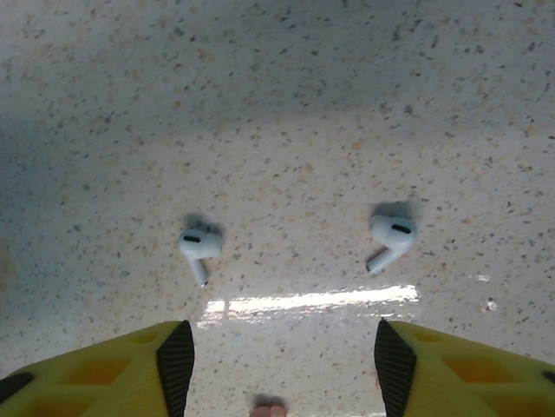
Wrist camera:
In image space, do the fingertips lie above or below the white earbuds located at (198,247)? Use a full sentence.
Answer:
The fingertips appear below the white earbuds located at (198,247) in the picture.
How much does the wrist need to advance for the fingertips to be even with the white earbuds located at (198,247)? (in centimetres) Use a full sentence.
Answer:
In the pointing direction, the distance still to close between the jaws and the white earbuds located at (198,247) is 7.7 centimetres.
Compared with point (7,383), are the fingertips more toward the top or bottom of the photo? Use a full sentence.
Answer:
The fingertips are closer to the top edge than point (7,383).
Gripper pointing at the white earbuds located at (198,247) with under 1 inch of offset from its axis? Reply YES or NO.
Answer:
NO
